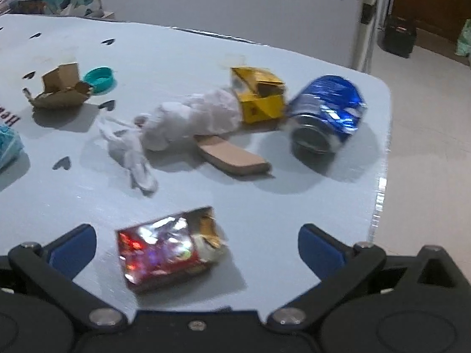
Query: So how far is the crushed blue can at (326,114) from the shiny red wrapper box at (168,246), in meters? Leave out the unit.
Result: 0.201
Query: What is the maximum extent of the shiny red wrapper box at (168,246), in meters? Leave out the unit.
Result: 0.088
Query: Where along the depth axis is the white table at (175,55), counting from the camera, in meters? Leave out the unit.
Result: 0.524
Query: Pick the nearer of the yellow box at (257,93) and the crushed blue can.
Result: crushed blue can
